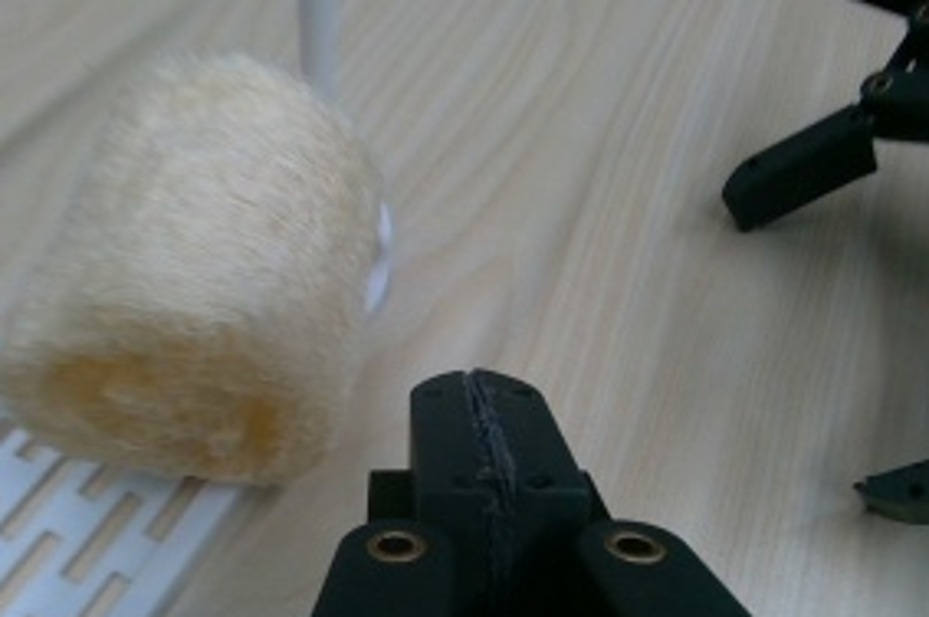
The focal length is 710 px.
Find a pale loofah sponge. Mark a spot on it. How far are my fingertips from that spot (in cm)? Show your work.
Where the fingertips would meet: at (471, 428), depth ≈ 11.2 cm
Pale loofah sponge: at (178, 352), depth ≈ 11.9 cm
Ahead = object depth - fingertip depth = 11.9 - 11.2 = 0.7 cm
Right of the fingertips ≈ -4.8 cm
Down from the fingertips ≈ -1.2 cm
Distance = √(ahead² + right² + down²) = √(0.7² + (-4.8)² + (-1.2)²) = 5.0 cm
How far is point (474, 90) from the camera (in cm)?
24.9
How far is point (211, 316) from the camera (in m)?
0.119
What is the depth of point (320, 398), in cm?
13.7
